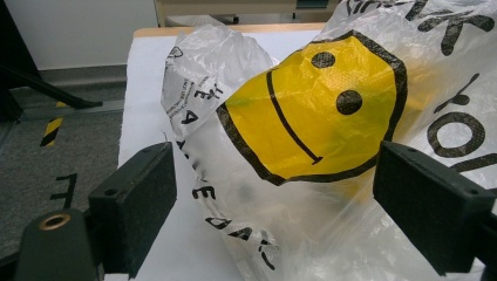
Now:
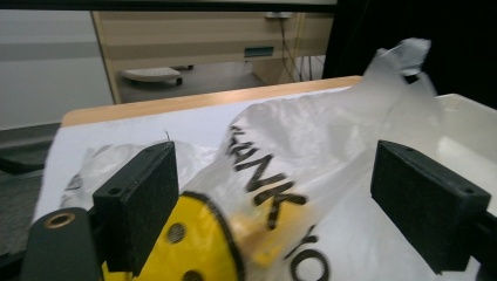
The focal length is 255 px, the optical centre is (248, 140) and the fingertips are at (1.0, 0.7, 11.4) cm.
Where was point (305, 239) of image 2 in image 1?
[455, 97]
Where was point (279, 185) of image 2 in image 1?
[449, 15]
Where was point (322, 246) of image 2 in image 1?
[473, 110]
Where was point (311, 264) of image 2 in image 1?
[456, 128]
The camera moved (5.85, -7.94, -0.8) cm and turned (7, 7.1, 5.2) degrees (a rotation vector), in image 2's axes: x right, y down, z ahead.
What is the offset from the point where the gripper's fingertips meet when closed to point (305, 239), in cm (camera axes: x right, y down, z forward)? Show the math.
Match in image 1: (455, 97)
Lens distortion: small
Corrected for the turn = (455, 97) rotated by (-7, -7.1, -5.2) degrees = (402, 115)
Shift in y = 115 − 239 = -124 px
Pixels from centre = 115 − 140 = -25 px
Depth = (focal length × move down − pixels from centre × move ahead) / shift = (255 × (-7.94) − (-25) × (-0.8)) / (-124) = (-2024.7 − 20) / (-124) = -2044.7 / (-124) = 16.5 cm
Right of the camera = (x − centre x) × depth / focal length = (305 − 248) × 16.5 / 255 = 3.7 cm
Down from the camera = (y − centre y) × depth / focal length = (239 − 140) × 16.5 / 255 = 6.4 cm
Offset = (right, down, depth) − fingertips = (3.7, 6.4, 16.5) − (1.0, 0.7, 11.4) = (2.7, 5.7, 5.1) cm
Would the fingertips close on that exact spot? no
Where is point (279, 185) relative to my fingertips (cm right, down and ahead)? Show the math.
Match in image 1: (449, 15)
Lens distortion: small
Corrected for the turn = (449, 15) rotated by (-7, -7.1, -5.2) degrees = (385, 46)
Shift in y = 46 − 185 = -139 px
Pixels from centre = 46 − 140 = -94 px
Depth = (focal length × move down − pixels from centre × move ahead) / shift = (255 × (-7.94) − (-94) × (-0.8)) / (-139) = (-2024.7 − 75.2) / (-139) = -2099.9 / (-139) = 15.1 cm
Right of the camera = (x − centre x) × depth / focal length = (279 − 248) × 15.1 / 255 = 1.8 cm
Down from the camera = (y − centre y) × depth / focal length = (185 − 140) × 15.1 / 255 = 2.7 cm
Offset = (right, down, depth) − fingertips = (1.8, 2.7, 15.1) − (1.0, 0.7, 11.4) = (0.8, 2.0, 3.7) cm
Would the fingertips close on that exact spot? no
